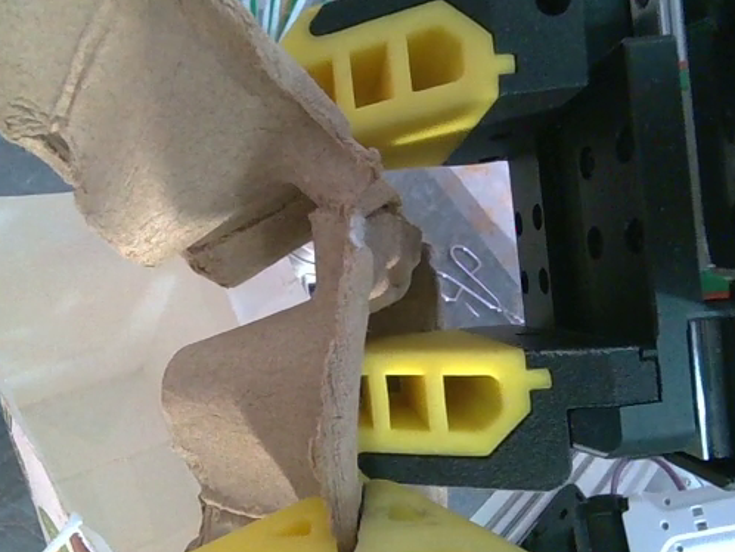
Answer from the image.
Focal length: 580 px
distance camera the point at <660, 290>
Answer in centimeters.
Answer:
roughly 9.8 centimeters
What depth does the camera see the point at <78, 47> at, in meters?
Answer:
roughly 0.098 meters
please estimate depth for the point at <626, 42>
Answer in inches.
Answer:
roughly 3.9 inches
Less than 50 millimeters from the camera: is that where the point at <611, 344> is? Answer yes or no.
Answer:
no
